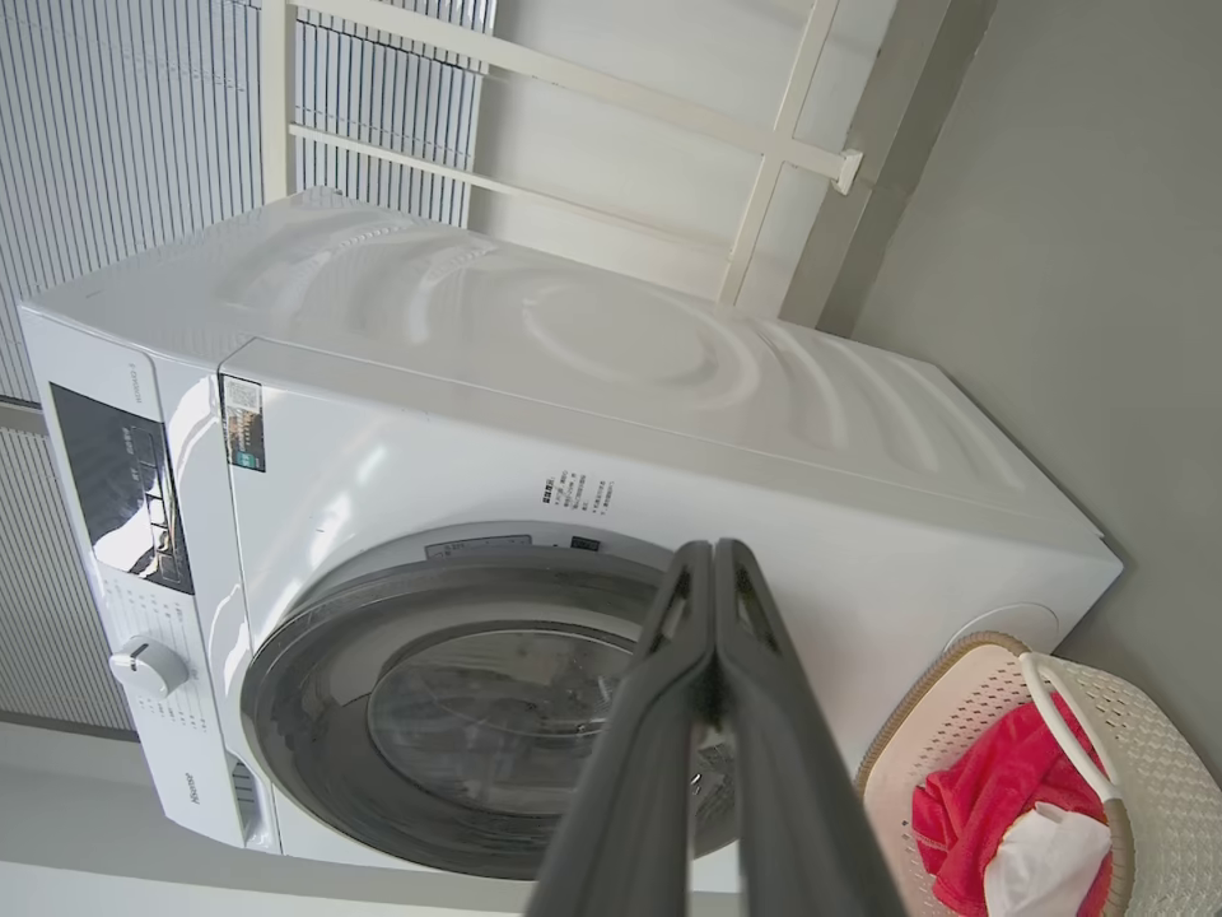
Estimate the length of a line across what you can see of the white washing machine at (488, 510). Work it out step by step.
True size ≈ 90.2 cm
Edges: (110, 643), (914, 361)
Size in the image = √((914 - 110)² + (643 - 361)²) = 852 px
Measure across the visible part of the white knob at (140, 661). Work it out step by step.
True size ≈ 5.5 cm
Edges: (123, 644), (171, 692)
Size in the image = √((171 - 123)² + (692 - 644)²) = 68 px
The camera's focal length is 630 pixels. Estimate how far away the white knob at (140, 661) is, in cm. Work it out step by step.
Depth = focal length · true size / size in the image = 630 · 5.5 / 68 = 51.0 cm
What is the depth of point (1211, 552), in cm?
46.9
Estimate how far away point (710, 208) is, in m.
1.267
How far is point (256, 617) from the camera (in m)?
0.492
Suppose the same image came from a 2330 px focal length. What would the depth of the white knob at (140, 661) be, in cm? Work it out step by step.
Depth = focal length · true size / size in the image = 2330 · 5.5 / 68 = 188.5 cm
